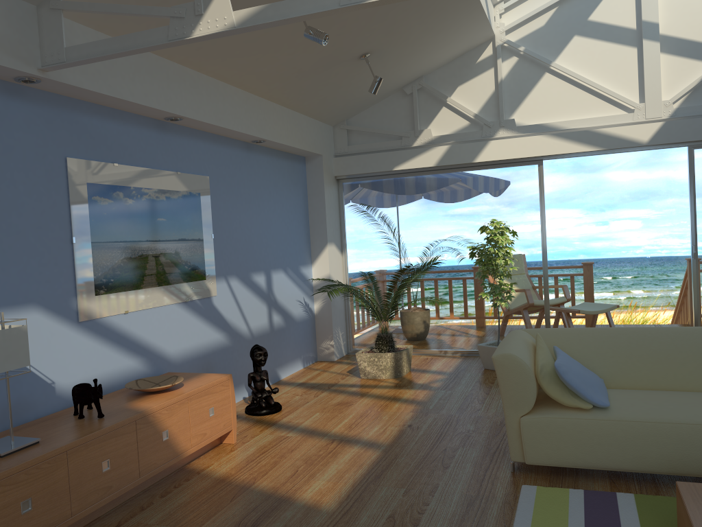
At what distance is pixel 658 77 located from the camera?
5597 mm

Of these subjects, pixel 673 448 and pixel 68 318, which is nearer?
pixel 673 448

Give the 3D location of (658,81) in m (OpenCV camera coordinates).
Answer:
(2.83, -1.68, 5.60)

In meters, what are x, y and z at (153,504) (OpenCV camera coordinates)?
(-1.01, 1.23, 3.11)

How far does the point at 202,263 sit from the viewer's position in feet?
15.2

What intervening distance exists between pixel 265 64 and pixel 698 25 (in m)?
3.95

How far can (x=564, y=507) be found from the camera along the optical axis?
2.79m

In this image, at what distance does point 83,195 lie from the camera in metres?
3.54

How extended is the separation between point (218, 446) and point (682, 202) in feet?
34.5

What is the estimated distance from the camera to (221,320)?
4.86 m

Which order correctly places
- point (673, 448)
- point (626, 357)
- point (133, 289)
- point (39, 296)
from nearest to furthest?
point (673, 448)
point (39, 296)
point (626, 357)
point (133, 289)

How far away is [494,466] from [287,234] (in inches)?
132

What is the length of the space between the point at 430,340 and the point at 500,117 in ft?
7.95

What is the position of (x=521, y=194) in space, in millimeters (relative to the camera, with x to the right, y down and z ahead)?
(1727, -698, 6163)

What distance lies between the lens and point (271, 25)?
2.62 meters

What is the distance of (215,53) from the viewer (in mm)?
4202

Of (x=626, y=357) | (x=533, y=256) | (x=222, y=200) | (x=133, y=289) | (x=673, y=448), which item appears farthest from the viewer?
(x=533, y=256)

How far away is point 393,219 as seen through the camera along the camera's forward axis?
21.8 ft

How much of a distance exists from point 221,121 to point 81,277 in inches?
67.0

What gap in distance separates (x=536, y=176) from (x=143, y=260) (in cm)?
394

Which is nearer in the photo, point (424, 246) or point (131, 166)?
point (131, 166)

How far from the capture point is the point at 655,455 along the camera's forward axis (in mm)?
2928

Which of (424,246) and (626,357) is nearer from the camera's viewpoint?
(626,357)
